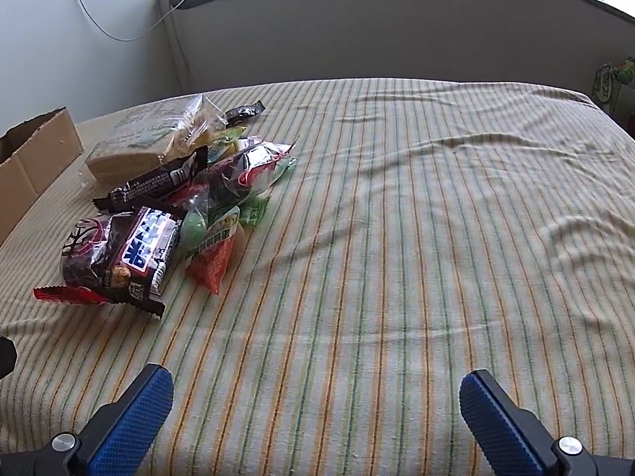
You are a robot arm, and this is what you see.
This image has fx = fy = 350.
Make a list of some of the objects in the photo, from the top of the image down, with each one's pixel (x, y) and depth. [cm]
dark snack package: [236, 115], 30.0 cm
plastic-wrapped bread: [148, 135], 24.2 cm
dark snack package: [157, 183], 20.0 cm
dark snack package: [124, 257], 15.2 cm
red snack wrapper: [208, 265], 16.1 cm
red snack wrapper: [81, 295], 15.0 cm

